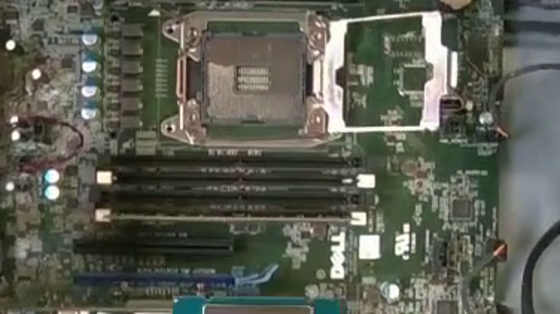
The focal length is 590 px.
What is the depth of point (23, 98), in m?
0.335
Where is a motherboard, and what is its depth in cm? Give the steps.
Location: (249, 112)
Edges: (0, 179), (496, 179)
Size in the image = 496 − 0 = 496 px
True size ≈ 28.6 cm
Depth = focal length × true size / size in the image = 590 × 28.6 / 496 = 34.0 cm
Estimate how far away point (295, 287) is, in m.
0.342
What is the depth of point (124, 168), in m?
0.332
